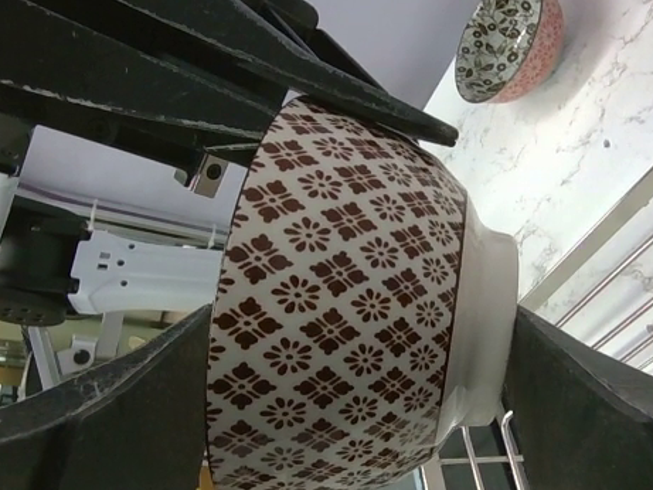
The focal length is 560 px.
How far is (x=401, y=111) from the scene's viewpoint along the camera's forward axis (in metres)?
0.137

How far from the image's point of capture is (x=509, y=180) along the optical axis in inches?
19.69

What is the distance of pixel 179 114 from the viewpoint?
14.4cm

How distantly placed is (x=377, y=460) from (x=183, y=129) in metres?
0.113

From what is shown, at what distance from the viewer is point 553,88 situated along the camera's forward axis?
1.531ft

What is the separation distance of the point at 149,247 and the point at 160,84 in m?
0.372

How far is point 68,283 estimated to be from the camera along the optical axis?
46.9cm

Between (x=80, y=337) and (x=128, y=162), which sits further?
(x=80, y=337)

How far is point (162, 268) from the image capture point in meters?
0.487

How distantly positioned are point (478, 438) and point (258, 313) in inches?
15.88

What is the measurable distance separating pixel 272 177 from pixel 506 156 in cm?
44.1

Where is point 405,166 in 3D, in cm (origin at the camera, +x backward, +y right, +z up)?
(-13.0, 1.9, 1.9)

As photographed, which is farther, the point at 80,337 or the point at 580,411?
the point at 80,337

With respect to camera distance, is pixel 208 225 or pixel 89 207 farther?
pixel 208 225

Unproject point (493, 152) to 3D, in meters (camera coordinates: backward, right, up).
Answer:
(-0.531, 0.164, 0.091)

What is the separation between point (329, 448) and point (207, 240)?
760 millimetres

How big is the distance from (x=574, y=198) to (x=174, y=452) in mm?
387

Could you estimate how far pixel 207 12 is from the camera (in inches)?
5.47

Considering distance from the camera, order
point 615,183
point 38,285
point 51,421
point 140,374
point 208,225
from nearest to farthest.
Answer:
point 51,421, point 140,374, point 615,183, point 38,285, point 208,225

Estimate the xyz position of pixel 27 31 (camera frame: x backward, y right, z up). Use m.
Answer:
(-0.136, -0.071, 0.051)

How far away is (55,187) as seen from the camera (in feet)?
2.645

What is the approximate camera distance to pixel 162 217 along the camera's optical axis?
0.856 m

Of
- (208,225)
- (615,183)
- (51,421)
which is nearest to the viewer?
(51,421)
